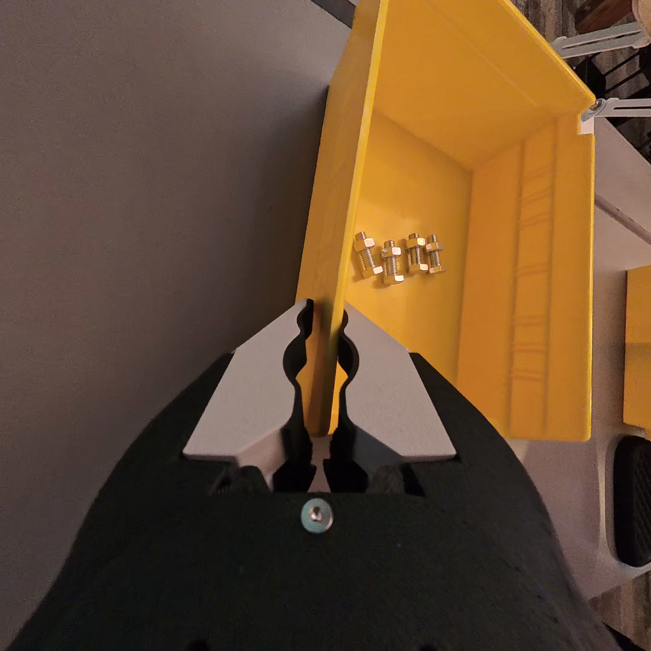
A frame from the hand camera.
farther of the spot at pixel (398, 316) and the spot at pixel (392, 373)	The spot at pixel (398, 316)
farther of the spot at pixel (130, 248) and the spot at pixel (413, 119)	The spot at pixel (413, 119)
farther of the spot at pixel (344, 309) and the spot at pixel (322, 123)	The spot at pixel (322, 123)
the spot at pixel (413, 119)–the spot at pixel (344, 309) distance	236 millimeters
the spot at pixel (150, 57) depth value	179 millimeters
